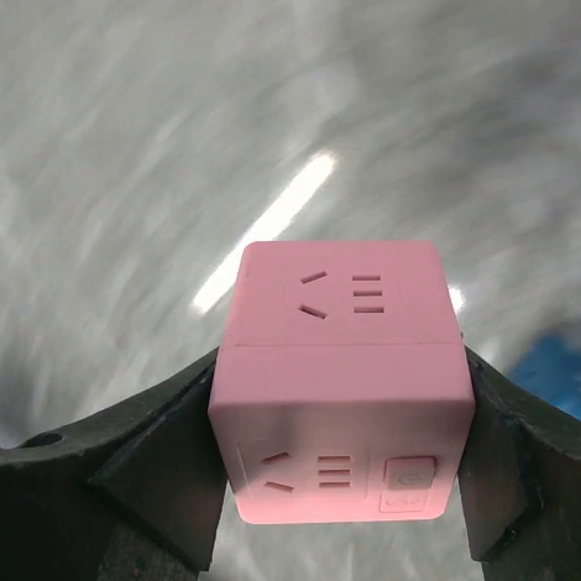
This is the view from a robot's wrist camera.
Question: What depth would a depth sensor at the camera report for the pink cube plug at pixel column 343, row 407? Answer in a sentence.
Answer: The depth is 0.104m.

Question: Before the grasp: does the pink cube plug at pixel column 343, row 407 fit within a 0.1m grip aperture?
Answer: yes

